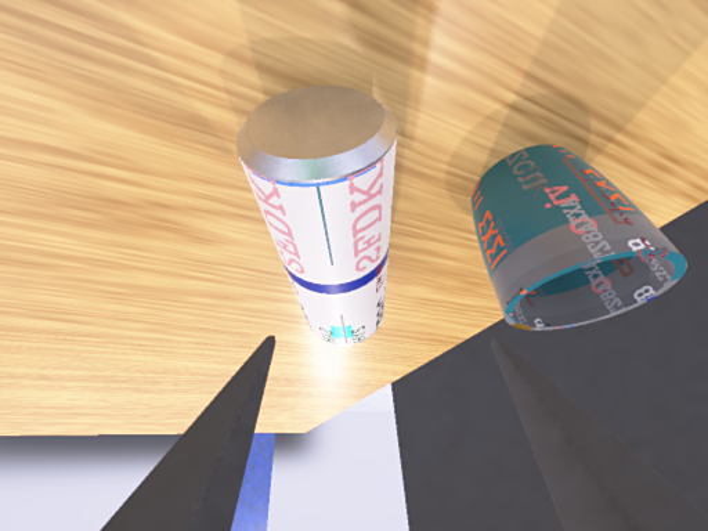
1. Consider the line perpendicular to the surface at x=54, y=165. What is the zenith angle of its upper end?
0°
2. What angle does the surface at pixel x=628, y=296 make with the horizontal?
89°
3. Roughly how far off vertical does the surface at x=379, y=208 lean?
41°
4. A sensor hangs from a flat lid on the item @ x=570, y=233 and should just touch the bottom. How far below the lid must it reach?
6.1 cm
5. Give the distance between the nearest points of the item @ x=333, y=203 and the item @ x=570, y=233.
4.4 cm
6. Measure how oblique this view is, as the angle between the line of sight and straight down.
54°
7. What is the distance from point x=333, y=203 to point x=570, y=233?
8.4 cm
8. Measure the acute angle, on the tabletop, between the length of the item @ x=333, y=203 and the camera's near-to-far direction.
1°
